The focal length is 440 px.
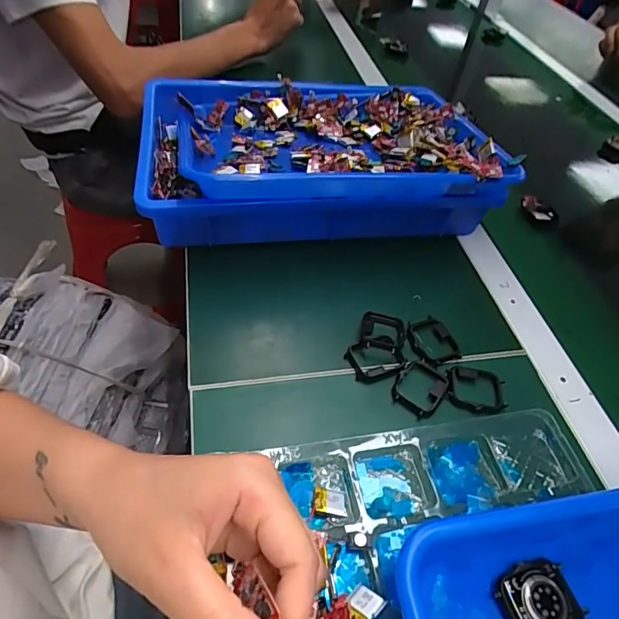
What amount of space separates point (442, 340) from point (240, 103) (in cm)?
35.5

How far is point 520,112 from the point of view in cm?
130.8

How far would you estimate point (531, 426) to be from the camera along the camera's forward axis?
1.111 ft

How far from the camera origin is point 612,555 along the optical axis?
0.871ft

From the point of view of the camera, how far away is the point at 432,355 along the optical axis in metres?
0.38

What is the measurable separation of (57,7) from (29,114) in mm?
299

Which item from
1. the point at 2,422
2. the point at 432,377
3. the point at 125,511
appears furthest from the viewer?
the point at 432,377

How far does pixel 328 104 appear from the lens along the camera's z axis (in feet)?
1.74

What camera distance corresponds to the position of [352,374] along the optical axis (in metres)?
0.36

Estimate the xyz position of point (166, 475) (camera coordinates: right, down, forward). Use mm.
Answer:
(-61, 71, 188)

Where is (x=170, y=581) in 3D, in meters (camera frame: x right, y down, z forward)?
(-0.050, 0.099, 0.160)

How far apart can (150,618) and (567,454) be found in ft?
1.28

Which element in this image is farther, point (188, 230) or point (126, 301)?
point (126, 301)

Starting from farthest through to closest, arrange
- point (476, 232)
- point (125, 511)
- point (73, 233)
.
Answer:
point (73, 233) → point (476, 232) → point (125, 511)

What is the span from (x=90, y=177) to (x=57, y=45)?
34.8 cm

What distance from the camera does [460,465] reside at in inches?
12.46

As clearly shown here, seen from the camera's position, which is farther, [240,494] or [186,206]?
[186,206]

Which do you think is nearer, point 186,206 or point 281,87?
point 186,206

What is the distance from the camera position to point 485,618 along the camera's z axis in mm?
236

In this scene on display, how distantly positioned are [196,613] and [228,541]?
60 mm

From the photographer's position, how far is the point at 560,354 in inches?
15.73

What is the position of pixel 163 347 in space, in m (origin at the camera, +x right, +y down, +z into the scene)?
(-0.273, 0.070, 0.825)

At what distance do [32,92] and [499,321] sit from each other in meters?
0.78
